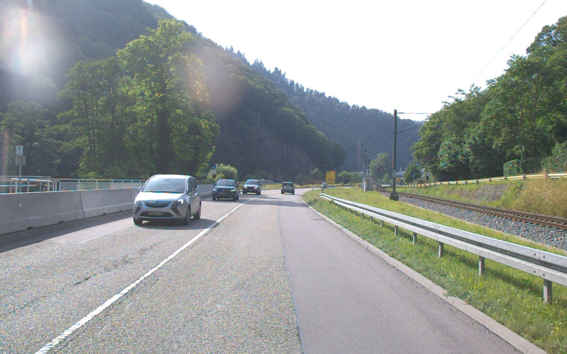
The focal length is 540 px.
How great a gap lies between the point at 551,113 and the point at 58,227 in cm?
4381

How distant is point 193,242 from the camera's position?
13.8m

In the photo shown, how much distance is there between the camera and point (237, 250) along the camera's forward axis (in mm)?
12136

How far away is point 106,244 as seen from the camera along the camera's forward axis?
13.0 metres

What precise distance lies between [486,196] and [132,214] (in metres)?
29.3

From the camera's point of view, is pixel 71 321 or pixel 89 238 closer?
pixel 71 321

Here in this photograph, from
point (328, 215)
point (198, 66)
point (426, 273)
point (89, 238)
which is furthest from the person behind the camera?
point (198, 66)

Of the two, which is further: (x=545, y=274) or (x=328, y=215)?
(x=328, y=215)

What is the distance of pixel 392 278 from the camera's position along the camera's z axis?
876 cm

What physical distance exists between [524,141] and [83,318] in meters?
43.9

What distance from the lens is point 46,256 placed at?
35.5ft

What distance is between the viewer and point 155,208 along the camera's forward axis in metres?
18.5

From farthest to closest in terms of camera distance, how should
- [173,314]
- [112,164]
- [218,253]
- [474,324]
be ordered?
[112,164] → [218,253] → [173,314] → [474,324]

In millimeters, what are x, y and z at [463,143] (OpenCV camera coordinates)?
(22373, -3941, 66590)

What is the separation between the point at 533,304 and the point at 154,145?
55.4 metres

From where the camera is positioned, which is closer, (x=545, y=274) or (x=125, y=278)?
(x=545, y=274)

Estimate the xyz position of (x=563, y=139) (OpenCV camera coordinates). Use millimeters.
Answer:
(25441, -3281, 48395)

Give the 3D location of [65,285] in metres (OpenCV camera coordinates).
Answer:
(-3.17, 1.51, 7.96)

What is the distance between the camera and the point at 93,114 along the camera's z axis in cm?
5522

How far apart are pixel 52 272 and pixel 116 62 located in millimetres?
50182

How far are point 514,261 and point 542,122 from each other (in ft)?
158

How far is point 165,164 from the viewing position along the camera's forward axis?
192 ft

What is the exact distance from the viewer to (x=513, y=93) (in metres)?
43.5
